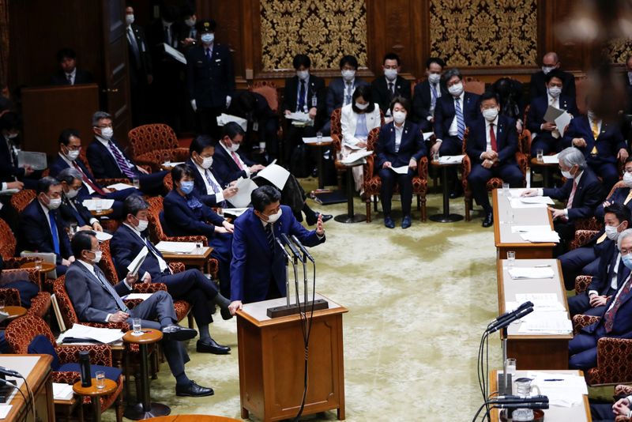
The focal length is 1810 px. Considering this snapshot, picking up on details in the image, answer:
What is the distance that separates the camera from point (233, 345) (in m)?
13.9

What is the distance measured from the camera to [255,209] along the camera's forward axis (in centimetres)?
1180

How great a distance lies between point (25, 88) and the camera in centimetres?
2042

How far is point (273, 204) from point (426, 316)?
147 inches

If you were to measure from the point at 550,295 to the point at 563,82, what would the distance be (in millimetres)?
10051

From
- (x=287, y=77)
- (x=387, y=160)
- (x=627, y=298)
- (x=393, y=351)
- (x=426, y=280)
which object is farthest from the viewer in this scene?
(x=287, y=77)

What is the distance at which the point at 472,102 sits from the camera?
21656 millimetres

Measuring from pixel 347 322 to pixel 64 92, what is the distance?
686cm

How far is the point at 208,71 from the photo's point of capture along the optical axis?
23.8 metres

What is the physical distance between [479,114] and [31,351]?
486 inches

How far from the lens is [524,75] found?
24.9 metres

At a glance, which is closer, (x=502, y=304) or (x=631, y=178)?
(x=502, y=304)

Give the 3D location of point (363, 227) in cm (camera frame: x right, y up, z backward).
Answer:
(53, -18, -2037)

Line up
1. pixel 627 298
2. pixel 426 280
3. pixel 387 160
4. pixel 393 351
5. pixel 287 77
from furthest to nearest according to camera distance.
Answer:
pixel 287 77
pixel 387 160
pixel 426 280
pixel 393 351
pixel 627 298

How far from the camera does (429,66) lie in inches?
909

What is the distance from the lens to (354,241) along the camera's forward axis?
1933 centimetres

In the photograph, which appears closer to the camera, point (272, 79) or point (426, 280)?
point (426, 280)

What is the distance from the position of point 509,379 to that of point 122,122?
1461 centimetres

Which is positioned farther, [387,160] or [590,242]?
[387,160]

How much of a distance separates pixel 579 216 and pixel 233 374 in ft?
14.4

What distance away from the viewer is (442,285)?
16.5 metres

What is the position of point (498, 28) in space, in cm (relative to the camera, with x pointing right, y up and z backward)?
(251, 251, -2497)

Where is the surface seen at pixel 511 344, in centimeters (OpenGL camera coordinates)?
(115, -78, -1066)
